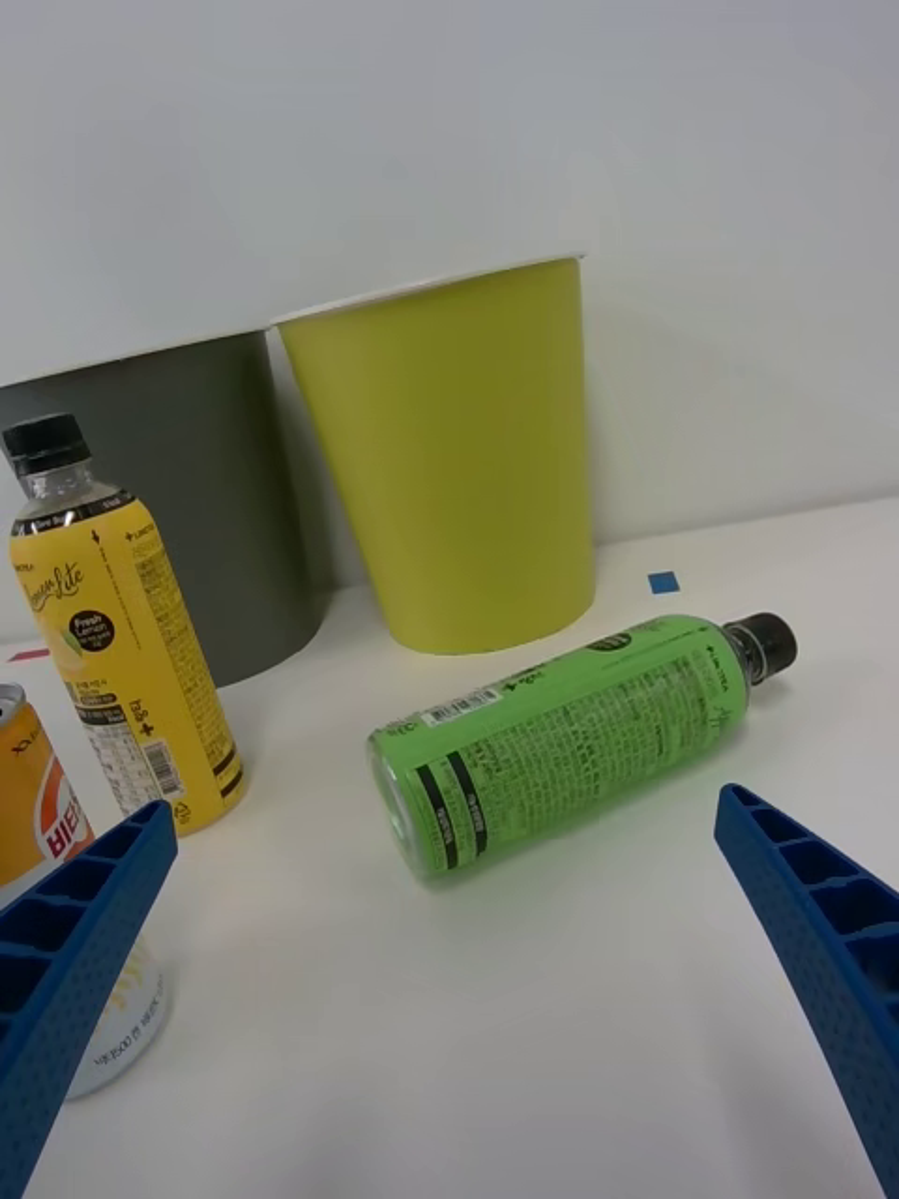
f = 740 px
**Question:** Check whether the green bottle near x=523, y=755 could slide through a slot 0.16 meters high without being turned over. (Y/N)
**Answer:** Y

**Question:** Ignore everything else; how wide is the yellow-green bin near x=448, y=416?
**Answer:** Width-wise, the yellow-green bin near x=448, y=416 comes in at 0.161 meters.

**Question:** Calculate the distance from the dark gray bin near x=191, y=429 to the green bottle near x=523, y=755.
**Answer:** The vector from the dark gray bin near x=191, y=429 to the green bottle near x=523, y=755 has a length of 0.305 meters.

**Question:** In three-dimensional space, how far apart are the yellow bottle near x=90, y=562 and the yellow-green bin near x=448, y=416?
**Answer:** The vector from the yellow bottle near x=90, y=562 to the yellow-green bin near x=448, y=416 has a length of 0.208 meters.

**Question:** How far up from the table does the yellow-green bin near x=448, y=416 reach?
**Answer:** In this pose, the height of the yellow-green bin near x=448, y=416 is 0.223 meters.

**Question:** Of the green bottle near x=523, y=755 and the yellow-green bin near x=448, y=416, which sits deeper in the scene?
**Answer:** When the green bottle near x=523, y=755 and the yellow-green bin near x=448, y=416 are compared by camera distance, the farther is the yellow-green bin.

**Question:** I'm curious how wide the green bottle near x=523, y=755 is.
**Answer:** A grasp on the green bottle near x=523, y=755 requires a jaw opening of about 0.064 meters.

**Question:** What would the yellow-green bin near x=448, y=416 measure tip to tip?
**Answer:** Tip to tip, the yellow-green bin near x=448, y=416 measures about 0.230 meters.

